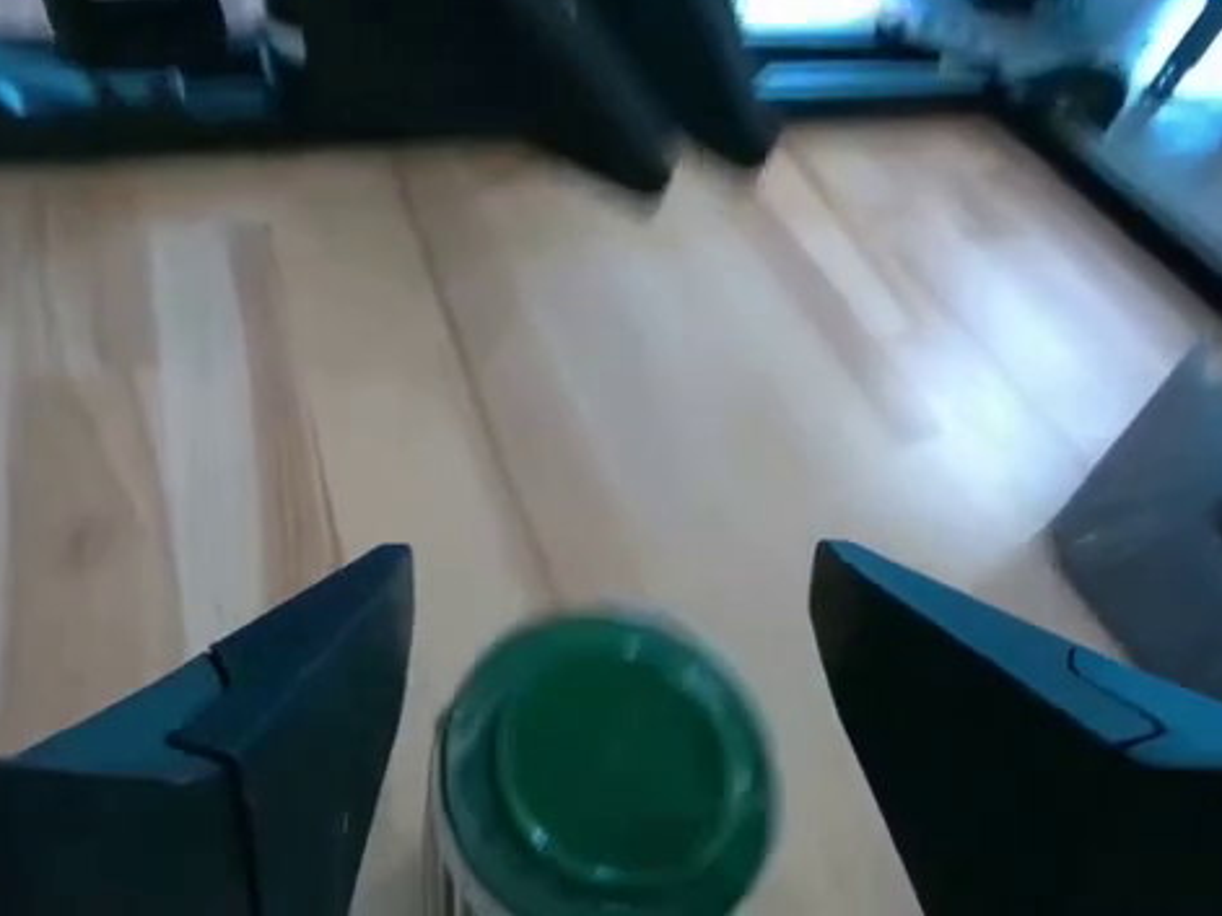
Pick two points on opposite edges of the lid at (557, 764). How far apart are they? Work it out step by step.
Actual span ≈ 4.4 cm
Edge pixels: (437, 764), (771, 764)
Apparent span = 771 − 437 = 334 px
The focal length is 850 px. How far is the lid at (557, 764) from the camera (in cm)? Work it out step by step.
Distance from the camera = focal length × actual span ÷ apparent span = 850 × 4.4 ÷ 334 = 11.2 cm
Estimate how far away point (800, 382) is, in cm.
31.6
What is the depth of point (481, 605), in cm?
23.8
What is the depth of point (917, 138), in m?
0.45
